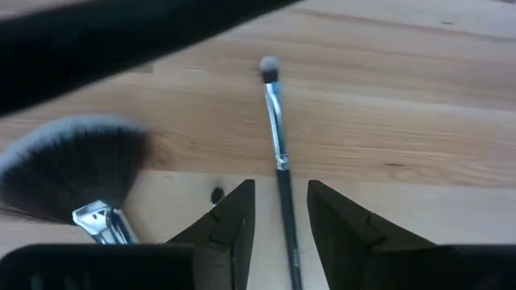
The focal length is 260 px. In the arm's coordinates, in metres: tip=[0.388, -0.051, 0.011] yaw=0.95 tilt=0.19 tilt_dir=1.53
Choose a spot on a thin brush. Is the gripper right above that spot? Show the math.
Thin brush: at (277, 145)
Spot straight below the gripper: (273, 175)
Offset right in the image ≈ 0.002 m
Offset up in the image ≈ 0.016 m
Image right, in the arm's axes = (cos(yaw), sin(yaw)) = (cos(0.95), sin(0.95)) = (0.582, 0.813)
Image up, in the arm's axes = (-sin(yaw), cos(yaw)) = (-0.813, 0.582)
Move = offset right * image right + offset up * image up = 0.002 * (0.582, 0.813) + 0.016 * (-0.813, 0.582) = (-0.012, 0.011) m
New position = tip + move = (0.388, -0.051) + (-0.012, 0.011) = (0.376, -0.040) m
Distance to move = sqrt((-0.012)^2 + 0.011^2) = 0.016 m
Lined up (within 0.02 m)? 0.016 < 0.02, so yes
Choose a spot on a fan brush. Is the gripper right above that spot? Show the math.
Fan brush: at (73, 174)
Spot straight below the gripper: (273, 175)
Offset right in the image ≈ -0.091 m
Offset up in the image ≈ 0.006 m
Image right, in the arm's axes = (cos(yaw), sin(yaw)) = (cos(0.95), sin(0.95)) = (0.582, 0.813)
Image up, in the arm's axes = (-sin(yaw), cos(yaw)) = (-0.813, 0.582)
Move = offset right * image right + offset up * image up = -0.091 * (0.582, 0.813) + 0.006 * (-0.813, 0.582) = (-0.058, -0.070) m
New position = tip + move = (0.388, -0.051) + (-0.058, -0.070) = (0.330, -0.121) m
Distance to move = sqrt((-0.058)^2 + (-0.070)^2) = 0.091 m
Lined up (within 0.02 m)? 0.091 >= 0.02, so no
